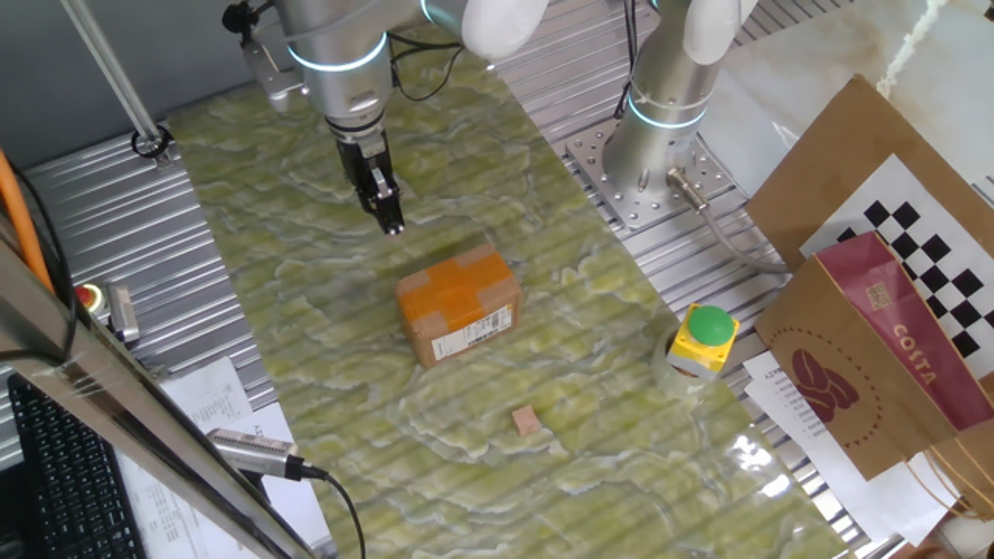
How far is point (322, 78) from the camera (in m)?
0.736
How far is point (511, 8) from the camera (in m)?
0.652
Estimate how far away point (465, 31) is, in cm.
66.4
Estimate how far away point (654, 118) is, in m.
1.108
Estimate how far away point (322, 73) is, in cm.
73.4
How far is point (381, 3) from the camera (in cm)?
68.0
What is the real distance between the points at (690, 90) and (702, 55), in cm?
6.9
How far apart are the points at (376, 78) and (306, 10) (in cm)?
11.5
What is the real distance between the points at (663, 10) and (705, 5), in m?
0.074
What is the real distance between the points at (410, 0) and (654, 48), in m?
0.461
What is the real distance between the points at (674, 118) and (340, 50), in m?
0.585
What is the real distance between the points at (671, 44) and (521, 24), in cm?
39.2
